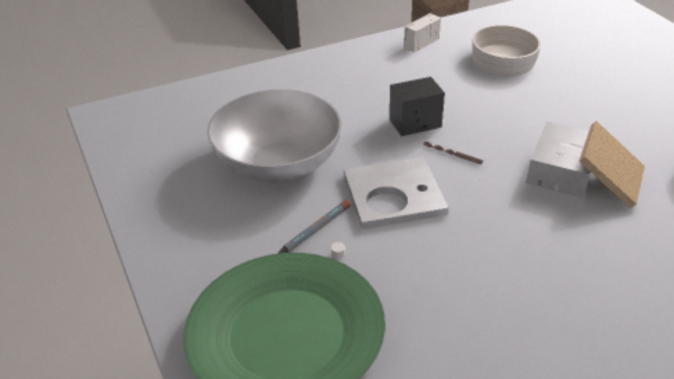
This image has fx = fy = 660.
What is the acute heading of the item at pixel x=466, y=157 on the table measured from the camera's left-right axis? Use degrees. 32
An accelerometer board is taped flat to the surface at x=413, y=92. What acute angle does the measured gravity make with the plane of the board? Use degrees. 88
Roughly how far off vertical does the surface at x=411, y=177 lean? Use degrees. 90
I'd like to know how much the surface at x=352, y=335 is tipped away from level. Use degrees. 21
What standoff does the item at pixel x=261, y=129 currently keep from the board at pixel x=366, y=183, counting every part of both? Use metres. 0.024
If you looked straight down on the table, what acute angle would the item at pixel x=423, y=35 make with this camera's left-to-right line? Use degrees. 44
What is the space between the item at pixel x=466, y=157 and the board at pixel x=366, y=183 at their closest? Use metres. 0.033
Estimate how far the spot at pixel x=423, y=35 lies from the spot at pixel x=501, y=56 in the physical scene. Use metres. 0.140
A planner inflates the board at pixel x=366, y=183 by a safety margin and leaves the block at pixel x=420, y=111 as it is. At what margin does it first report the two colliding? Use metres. 0.064
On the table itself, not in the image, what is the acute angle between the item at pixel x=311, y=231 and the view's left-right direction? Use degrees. 47
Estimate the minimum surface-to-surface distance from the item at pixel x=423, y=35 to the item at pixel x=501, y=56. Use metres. 0.065
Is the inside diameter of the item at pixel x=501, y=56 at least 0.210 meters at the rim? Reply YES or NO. NO
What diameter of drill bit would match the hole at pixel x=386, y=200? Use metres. 0.051
